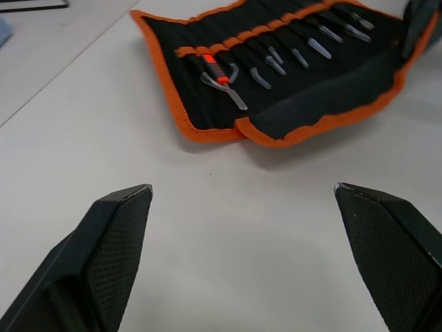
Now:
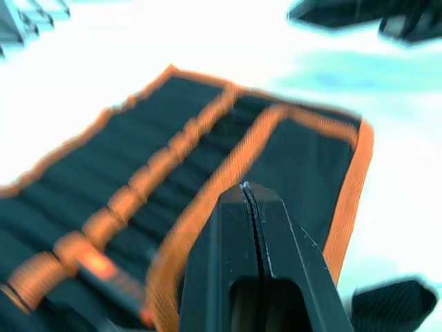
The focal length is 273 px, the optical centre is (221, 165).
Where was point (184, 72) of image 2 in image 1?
out of view
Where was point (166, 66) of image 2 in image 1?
out of view
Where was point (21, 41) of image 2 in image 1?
out of view
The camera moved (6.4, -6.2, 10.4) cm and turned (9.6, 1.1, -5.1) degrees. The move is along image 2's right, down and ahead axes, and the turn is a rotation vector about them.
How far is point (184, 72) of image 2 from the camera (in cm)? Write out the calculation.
Match in image 1: out of view, so can't triangulate
Depth ≈ 24.7 cm
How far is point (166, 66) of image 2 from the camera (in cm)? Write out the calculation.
Match in image 1: out of view, so can't triangulate
Depth ≈ 27.1 cm
